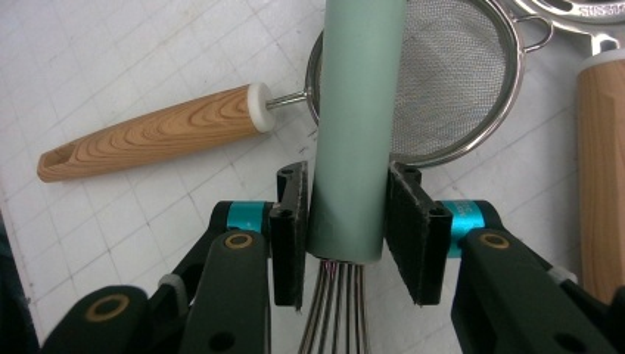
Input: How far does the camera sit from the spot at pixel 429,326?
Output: 110mm
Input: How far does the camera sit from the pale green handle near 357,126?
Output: 89mm
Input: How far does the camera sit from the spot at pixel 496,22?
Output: 101mm
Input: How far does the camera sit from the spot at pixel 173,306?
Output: 65mm
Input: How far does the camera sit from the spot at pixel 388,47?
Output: 87mm
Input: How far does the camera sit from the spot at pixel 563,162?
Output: 109mm
